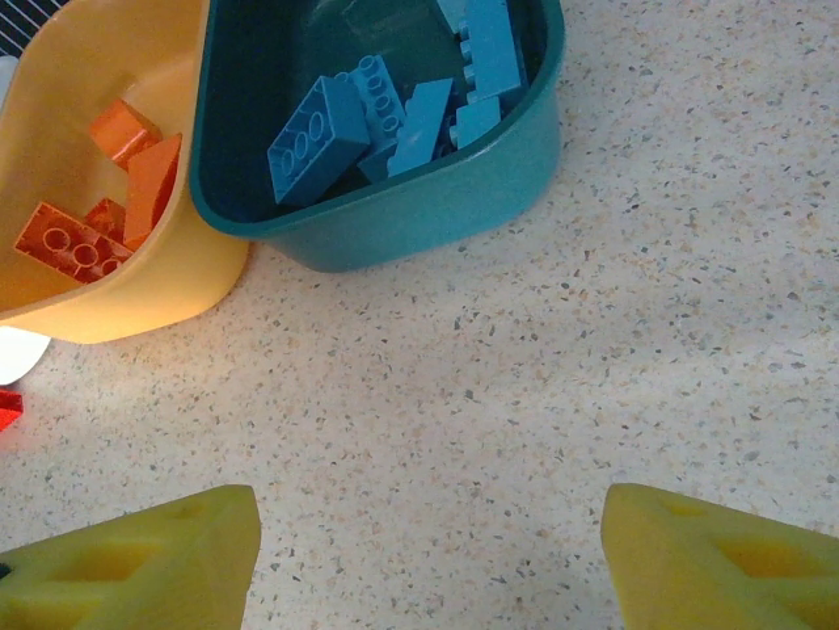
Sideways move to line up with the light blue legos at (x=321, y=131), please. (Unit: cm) That's 4.7 cm left.
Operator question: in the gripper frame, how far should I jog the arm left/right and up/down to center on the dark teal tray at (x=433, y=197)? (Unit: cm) Go 0.2 cm right and 2.9 cm up.
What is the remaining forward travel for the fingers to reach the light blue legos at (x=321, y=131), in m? Estimated 0.174 m.
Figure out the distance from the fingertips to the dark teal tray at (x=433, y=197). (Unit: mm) The gap is 123 mm.
